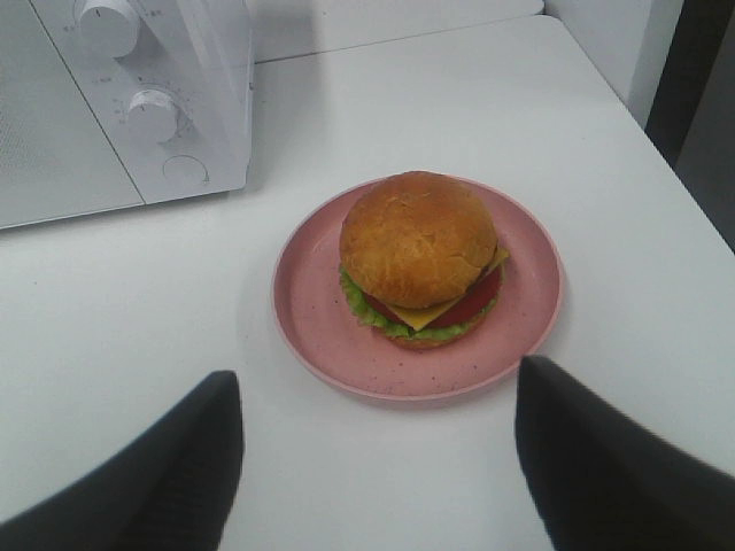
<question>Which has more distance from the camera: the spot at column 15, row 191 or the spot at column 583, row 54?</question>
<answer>It would be the spot at column 583, row 54.</answer>
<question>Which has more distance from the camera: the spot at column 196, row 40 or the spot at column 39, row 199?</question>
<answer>It would be the spot at column 39, row 199.</answer>
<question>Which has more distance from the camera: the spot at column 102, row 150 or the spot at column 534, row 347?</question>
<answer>It would be the spot at column 102, row 150.</answer>
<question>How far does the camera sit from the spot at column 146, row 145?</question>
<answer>About 466 mm from the camera.</answer>
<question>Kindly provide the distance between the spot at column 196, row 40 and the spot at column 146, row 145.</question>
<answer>My estimate is 97 mm.</answer>
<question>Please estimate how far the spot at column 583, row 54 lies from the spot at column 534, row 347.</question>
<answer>Just about 401 mm.</answer>
